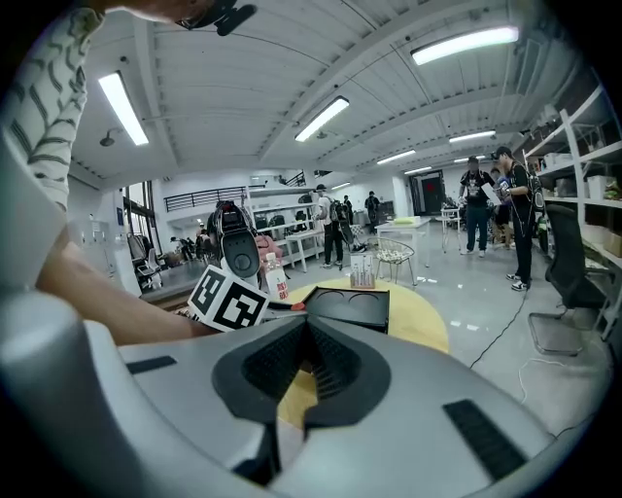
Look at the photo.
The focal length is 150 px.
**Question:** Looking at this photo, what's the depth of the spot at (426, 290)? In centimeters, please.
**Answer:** 152.6

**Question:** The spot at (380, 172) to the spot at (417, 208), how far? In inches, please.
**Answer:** 76.2

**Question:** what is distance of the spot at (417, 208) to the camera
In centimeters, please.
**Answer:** 467.0

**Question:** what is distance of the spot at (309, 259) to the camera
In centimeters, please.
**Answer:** 368.5

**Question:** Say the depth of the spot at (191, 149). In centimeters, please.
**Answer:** 211.0

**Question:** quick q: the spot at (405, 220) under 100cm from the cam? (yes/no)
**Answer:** no

